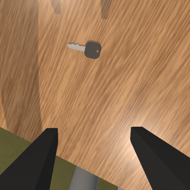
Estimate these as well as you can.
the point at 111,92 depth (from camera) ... 27 cm
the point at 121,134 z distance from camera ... 28 cm
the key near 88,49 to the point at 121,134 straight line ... 15 cm
